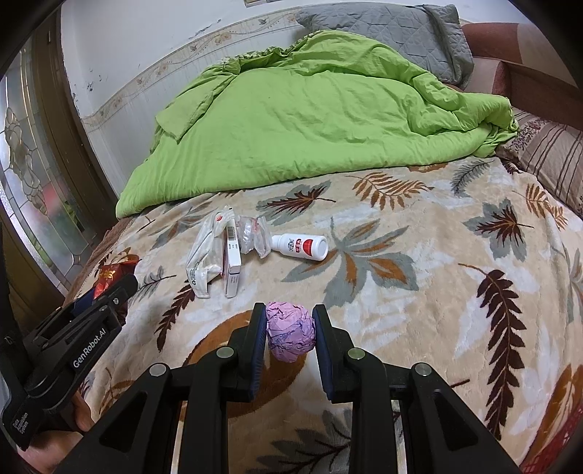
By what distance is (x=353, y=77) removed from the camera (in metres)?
0.49

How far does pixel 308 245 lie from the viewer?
0.26m

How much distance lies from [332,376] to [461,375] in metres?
0.15

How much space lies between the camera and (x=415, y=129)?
463 millimetres

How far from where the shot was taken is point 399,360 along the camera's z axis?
15.4cm

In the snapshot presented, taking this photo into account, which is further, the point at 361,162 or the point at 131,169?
the point at 131,169

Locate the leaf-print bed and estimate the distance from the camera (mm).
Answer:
(455,291), 181 mm

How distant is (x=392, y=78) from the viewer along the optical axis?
0.47 meters

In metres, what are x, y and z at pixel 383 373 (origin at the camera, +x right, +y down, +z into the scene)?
(0.034, 0.044, 0.066)

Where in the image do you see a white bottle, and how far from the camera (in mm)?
[300, 246], 270 mm

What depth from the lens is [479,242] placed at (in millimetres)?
214

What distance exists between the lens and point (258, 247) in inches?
11.22

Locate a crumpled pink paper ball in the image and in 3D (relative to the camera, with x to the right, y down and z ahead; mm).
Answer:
(290, 335), at (1, 41, 104)

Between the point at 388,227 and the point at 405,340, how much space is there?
171 millimetres

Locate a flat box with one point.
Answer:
(233, 255)

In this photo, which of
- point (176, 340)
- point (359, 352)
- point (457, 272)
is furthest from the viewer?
point (176, 340)

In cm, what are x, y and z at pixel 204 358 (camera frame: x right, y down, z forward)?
(-3.2, 4.1, 7.6)

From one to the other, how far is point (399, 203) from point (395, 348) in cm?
23.8

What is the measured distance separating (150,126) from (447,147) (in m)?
1.16

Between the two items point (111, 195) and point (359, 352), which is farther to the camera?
point (111, 195)

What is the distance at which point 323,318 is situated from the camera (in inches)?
4.18
